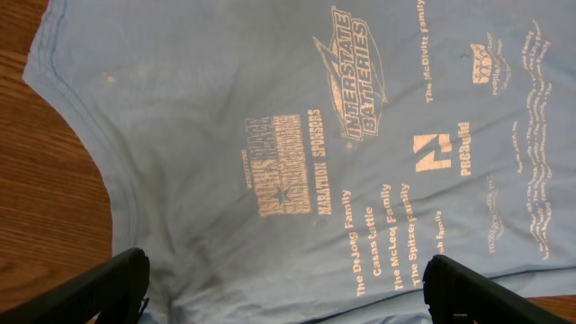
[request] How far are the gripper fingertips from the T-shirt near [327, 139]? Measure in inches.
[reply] 6.8 inches.
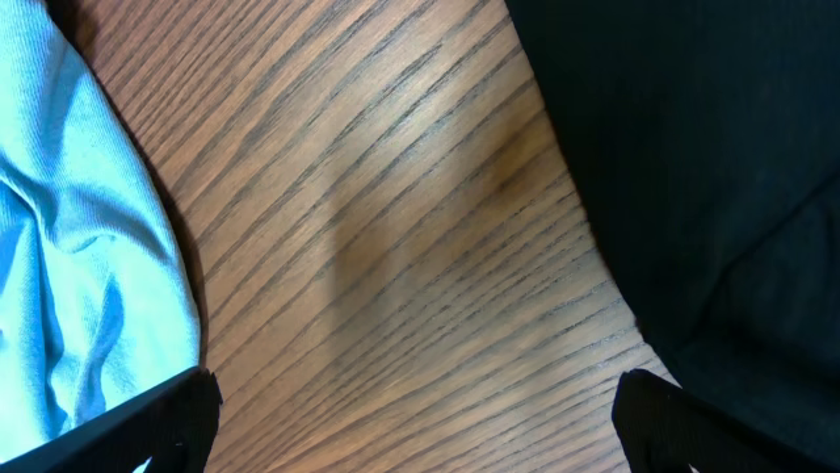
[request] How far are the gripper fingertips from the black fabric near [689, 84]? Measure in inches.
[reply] 4.7 inches.
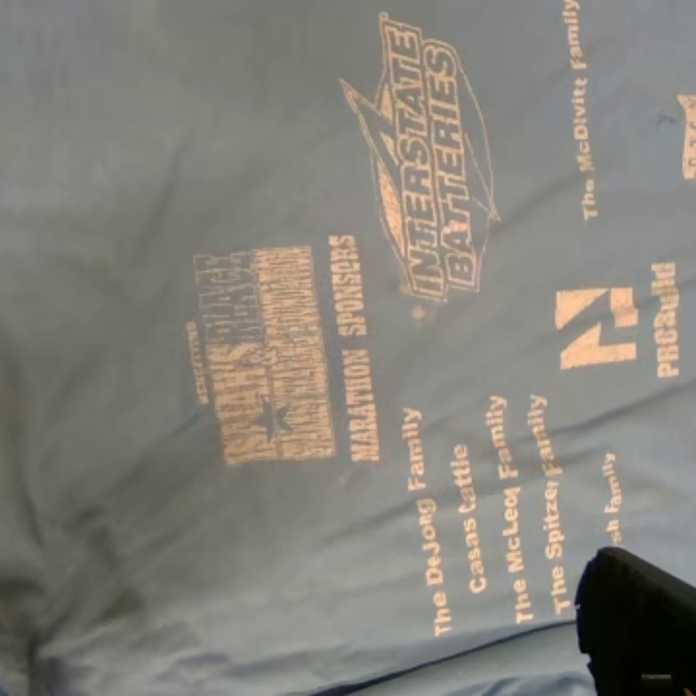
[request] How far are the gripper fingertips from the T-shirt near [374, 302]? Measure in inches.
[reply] 7.2 inches.
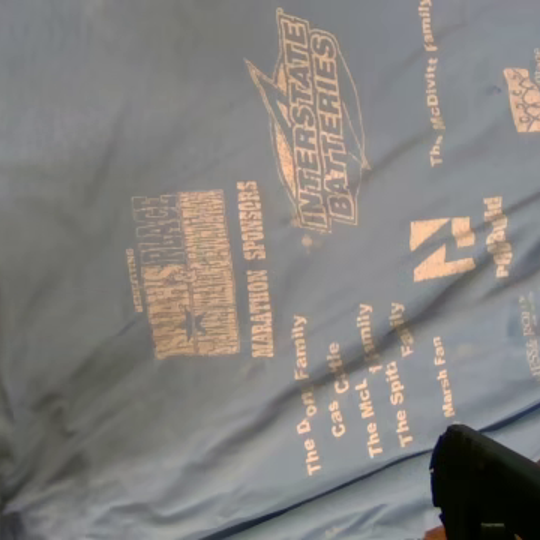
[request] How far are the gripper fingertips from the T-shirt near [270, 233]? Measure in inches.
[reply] 7.2 inches.
